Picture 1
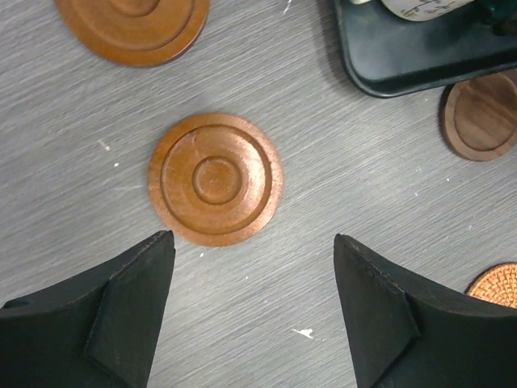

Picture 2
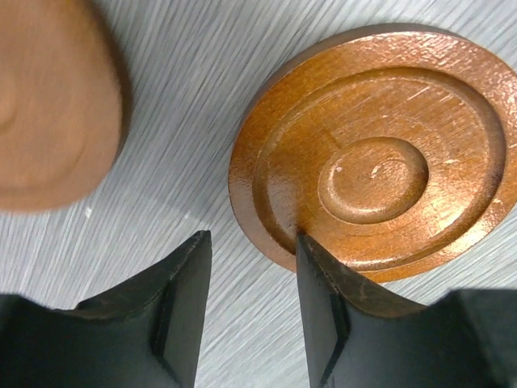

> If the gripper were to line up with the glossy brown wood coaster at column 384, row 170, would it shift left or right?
right
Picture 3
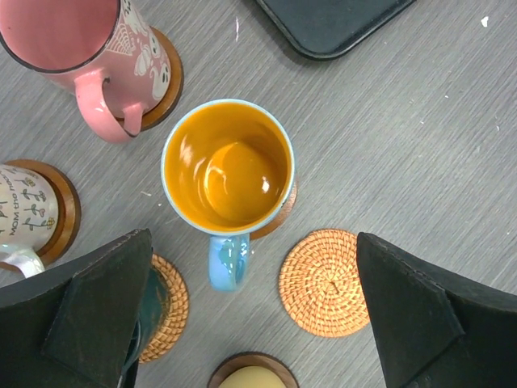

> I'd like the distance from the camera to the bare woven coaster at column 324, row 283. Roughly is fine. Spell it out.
thirteen inches
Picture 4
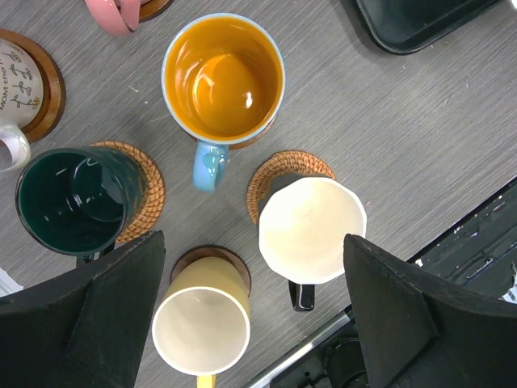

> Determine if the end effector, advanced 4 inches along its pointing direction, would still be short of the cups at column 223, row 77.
yes
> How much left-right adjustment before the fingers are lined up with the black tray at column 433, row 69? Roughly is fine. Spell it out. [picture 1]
right: six inches
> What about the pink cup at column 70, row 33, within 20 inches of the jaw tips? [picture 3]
yes
